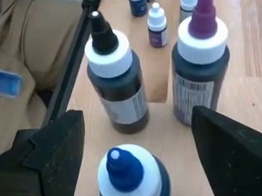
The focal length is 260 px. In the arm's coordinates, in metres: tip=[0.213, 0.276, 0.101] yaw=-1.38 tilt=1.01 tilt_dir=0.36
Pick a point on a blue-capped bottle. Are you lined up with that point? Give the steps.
Blue-capped bottle: pixel (133, 181)
Where the gripper would land if lowered vertically: (166, 179)
Gap right in the picture ≈ -0.005 m
Gap up in the picture ≈ -0.024 m
Picture right, in the arm's axes = (cos(yaw), sin(yaw)) = (cos(-1.38), sin(-1.38)) = (0.190, -0.982)
Picture up, in the arm's axes = (-sin(yaw), cos(yaw)) = (0.982, 0.190)
Move = gap right · picture right + gap up · picture up = -0.005 · (0.190, -0.982) + (-0.024) · (0.982, 0.190) = (-0.025, 0.000) m
Goal = tip + move = (0.213, 0.276) + (-0.025, 0.000) = (0.188, 0.276) m
Distance to move = √((-0.025)² + 0.000²) = 0.025 m
Lined up (within 0.02 m)? 0.025 ≥ 0.02, so no
